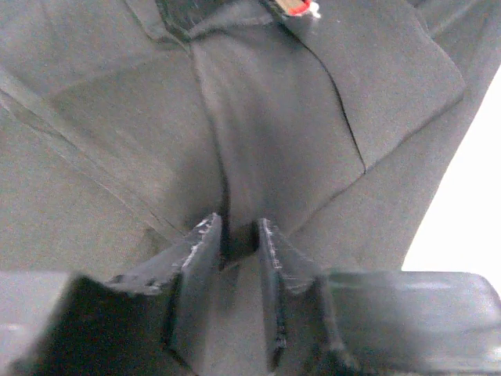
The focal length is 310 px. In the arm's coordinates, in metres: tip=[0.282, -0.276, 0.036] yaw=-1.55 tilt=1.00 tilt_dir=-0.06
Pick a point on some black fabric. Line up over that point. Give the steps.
Black fabric: pixel (275, 102)
Where the gripper would land: (236, 225)
Gap right in the image: about 0.020 m
Gap up in the image: about 0.068 m
Image right, in the arm's axes = (cos(yaw), sin(yaw)) = (cos(-1.55), sin(-1.55)) = (0.021, -1.000)
Image up, in the arm's axes = (-sin(yaw), cos(yaw)) = (1.000, 0.021)
Move = gap right * image right + gap up * image up = 0.020 * (0.021, -1.000) + 0.068 * (1.000, 0.021) = (0.068, -0.019) m
New position = tip + move = (0.282, -0.276) + (0.068, -0.019) = (0.350, -0.295) m
Distance to move = sqrt(0.068^2 + (-0.019)^2) = 0.071 m
Lined up before the move (within 0.02 m)? 0.071 >= 0.02, so no
